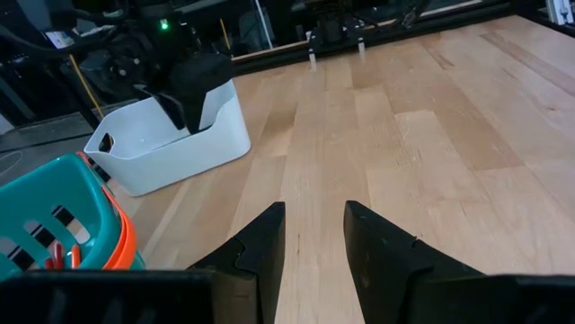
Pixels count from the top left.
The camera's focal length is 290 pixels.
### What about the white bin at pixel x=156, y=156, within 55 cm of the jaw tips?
yes

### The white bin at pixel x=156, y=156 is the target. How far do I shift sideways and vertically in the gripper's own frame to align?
left 17.4 cm, down 5.5 cm

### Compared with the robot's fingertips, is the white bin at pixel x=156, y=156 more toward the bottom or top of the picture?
top

